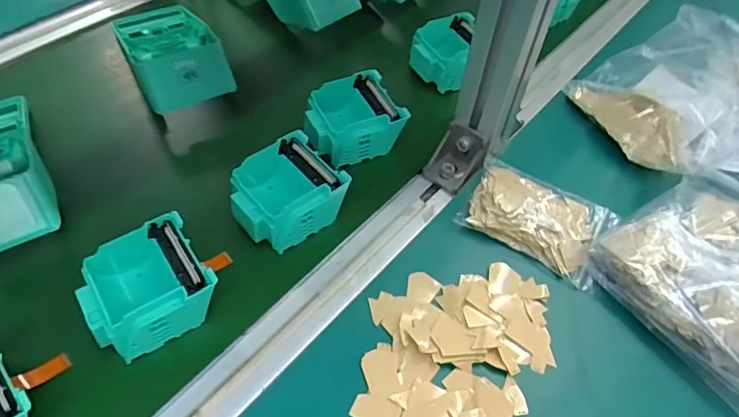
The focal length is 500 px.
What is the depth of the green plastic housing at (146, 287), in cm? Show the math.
Edges: (92, 335), (213, 270)
Real size ~ 9.5 cm
Size in pixels = sqrt((213 - 92)**2 + (335 - 270)**2) = 137 px
Depth = focal length * real size / size in pixels = 500 * 9.5 / 137 = 34.7 cm
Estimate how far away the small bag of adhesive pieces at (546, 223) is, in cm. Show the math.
Edges: (457, 213), (591, 285)
Real size ~ 12.2 cm
Size in pixels = sqrt((591 - 457)**2 + (285 - 213)**2) = 152 px
Depth = focal length * real size / size in pixels = 500 * 12.2 / 152 = 40.1 cm
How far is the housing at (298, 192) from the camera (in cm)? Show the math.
Edges: (247, 234), (347, 172)
Real size ~ 9.4 cm
Size in pixels = sqrt((347 - 247)**2 + (234 - 172)**2) = 118 px
Depth = focal length * real size / size in pixels = 500 * 9.4 / 118 = 39.8 cm
